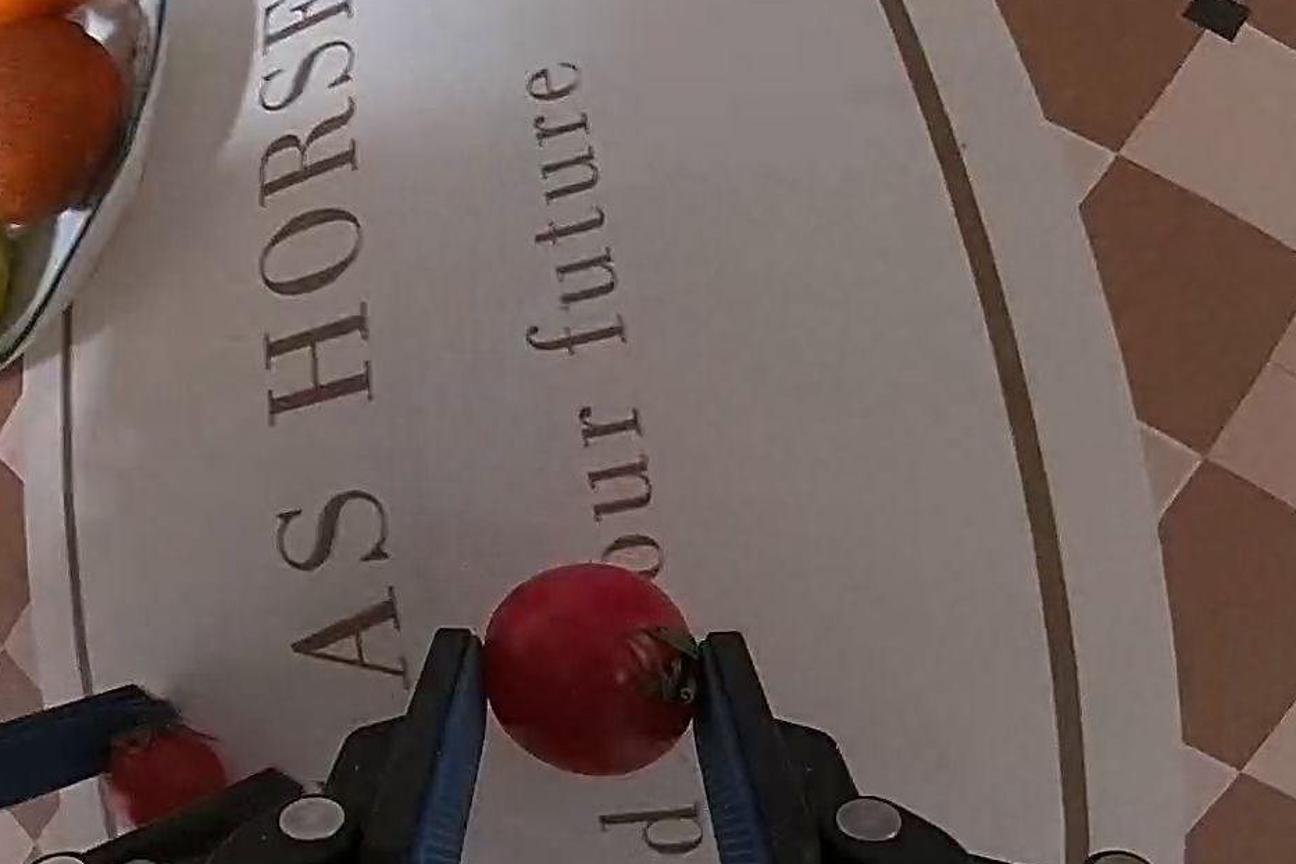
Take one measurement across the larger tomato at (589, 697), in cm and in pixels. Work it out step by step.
Real size ≈ 3.0 cm
Endpoints: (589, 564), (589, 774)
Size in the image = 774 − 564 = 210 px
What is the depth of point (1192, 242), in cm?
13.2
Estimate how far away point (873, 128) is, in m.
0.15
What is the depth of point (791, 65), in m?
0.16
